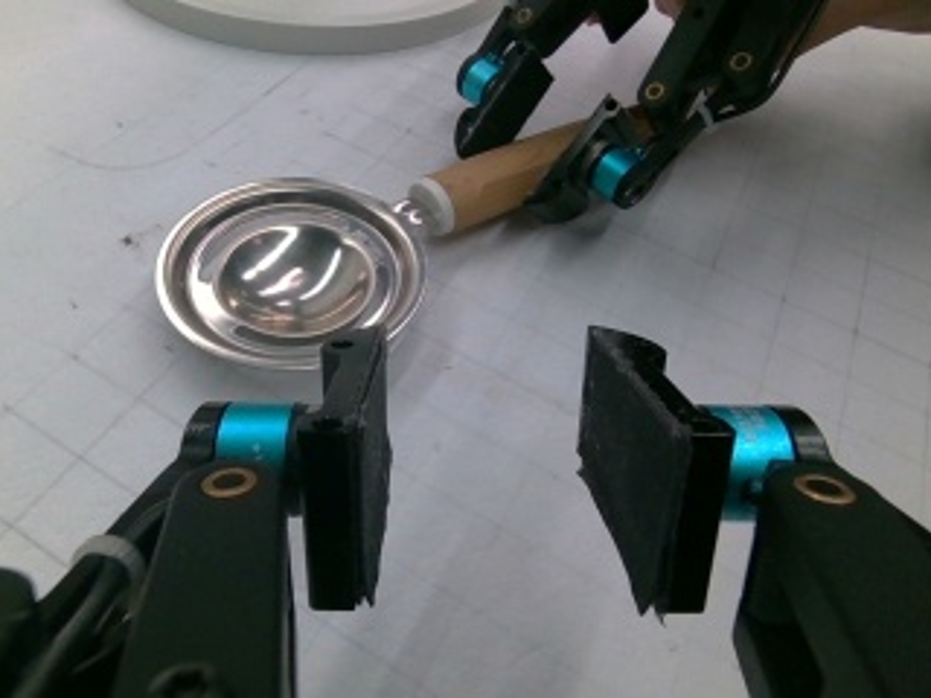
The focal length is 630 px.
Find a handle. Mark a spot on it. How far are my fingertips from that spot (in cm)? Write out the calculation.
Where the fingertips would meet: pixel (478, 390), depth ≈ 11.4 cm
Handle: pixel (478, 190), depth ≈ 19.5 cm
Ahead = object depth - fingertip depth = 19.5 - 11.4 = 8.1 cm
Right of the fingertips ≈ 0.7 cm
Down from the fingertips ≈ -5.6 cm
Distance = √(ahead² + right² + down²) = √(8.1² + 0.7² + (-5.6)²) = 9.9 cm
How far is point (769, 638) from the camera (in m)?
0.071
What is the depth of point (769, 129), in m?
0.263
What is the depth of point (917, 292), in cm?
21.5
